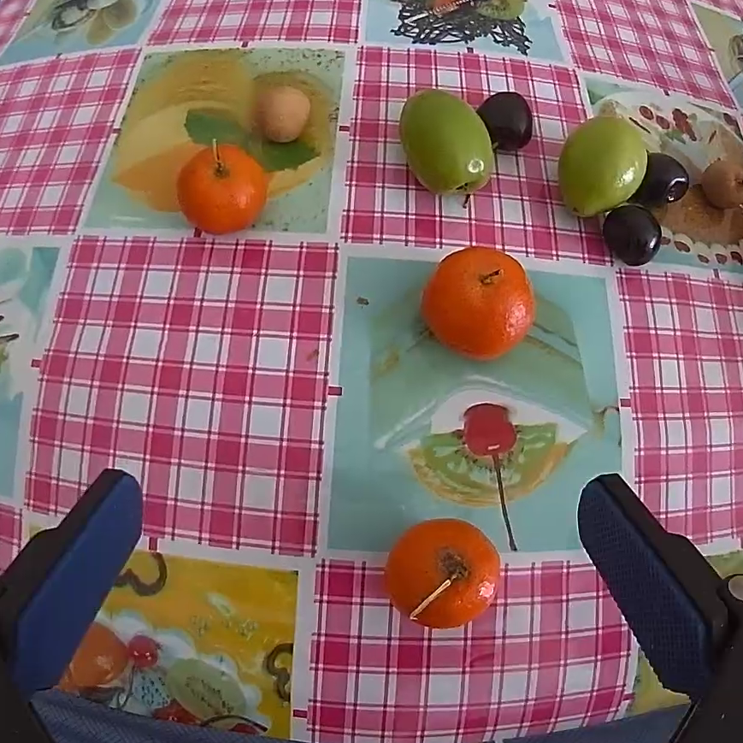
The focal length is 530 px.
1. Making a two-panel strip of the small orange at (477, 294) and the brown kiwi-like fruit at (724, 179) arranged as they are in the photo, which panel goes on the right, the brown kiwi-like fruit at (724, 179) or the small orange at (477, 294)?
The brown kiwi-like fruit.
2. For a viewer looking at a mirror reflection of this photo, which item sits on the left-hand side, the brown kiwi-like fruit at (724, 179) or the small orange at (477, 294)?
The brown kiwi-like fruit.
